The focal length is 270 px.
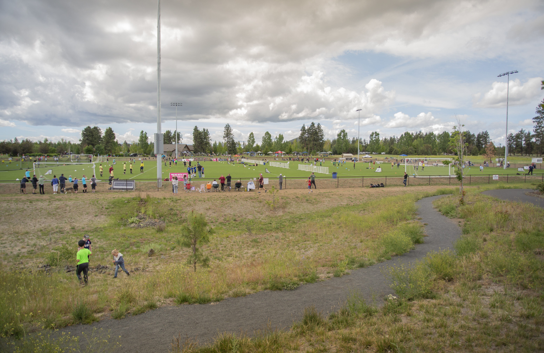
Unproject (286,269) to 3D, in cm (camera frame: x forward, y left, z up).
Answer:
(1020, -57, -358)

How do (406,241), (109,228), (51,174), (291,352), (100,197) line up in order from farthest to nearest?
(51,174) > (100,197) > (109,228) > (406,241) > (291,352)

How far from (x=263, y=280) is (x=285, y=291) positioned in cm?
105

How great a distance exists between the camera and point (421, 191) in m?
32.0

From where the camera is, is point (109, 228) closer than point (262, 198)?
Yes

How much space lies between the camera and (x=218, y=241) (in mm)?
16922

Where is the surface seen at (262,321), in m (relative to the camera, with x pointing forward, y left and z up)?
(6.43, 0.24, -3.51)

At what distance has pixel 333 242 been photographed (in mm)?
15391

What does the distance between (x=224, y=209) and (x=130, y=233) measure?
26.3ft

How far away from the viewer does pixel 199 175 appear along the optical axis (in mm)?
40344

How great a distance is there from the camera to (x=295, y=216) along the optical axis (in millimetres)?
23406

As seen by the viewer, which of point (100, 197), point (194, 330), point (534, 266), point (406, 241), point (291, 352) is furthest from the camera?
point (100, 197)

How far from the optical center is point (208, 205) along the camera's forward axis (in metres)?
24.4

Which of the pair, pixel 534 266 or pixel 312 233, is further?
pixel 312 233

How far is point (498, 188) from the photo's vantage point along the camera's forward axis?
29.5 meters

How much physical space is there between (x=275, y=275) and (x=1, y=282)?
8.49 metres

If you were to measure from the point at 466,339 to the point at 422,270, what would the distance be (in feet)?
10.4

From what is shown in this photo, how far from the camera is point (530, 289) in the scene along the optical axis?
6.79 meters

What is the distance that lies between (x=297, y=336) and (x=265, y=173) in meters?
42.3

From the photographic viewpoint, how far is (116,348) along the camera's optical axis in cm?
530

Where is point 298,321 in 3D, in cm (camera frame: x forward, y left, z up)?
(624, -62, -341)

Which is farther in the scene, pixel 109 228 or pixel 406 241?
pixel 109 228

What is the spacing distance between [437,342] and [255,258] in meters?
9.08
